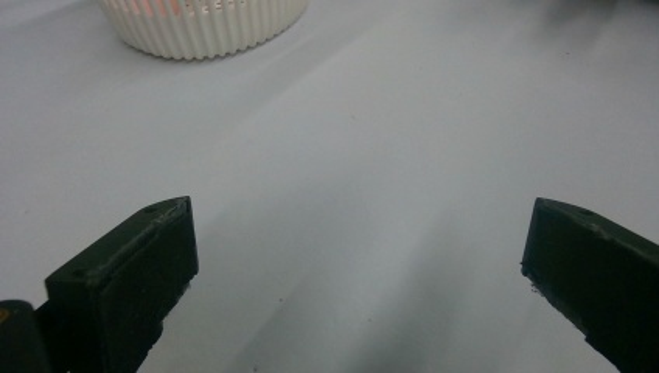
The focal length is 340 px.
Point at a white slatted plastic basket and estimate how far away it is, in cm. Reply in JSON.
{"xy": [177, 28], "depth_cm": 19.7}
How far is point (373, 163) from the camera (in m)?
0.178
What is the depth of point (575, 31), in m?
0.267
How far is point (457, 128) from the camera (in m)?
0.196
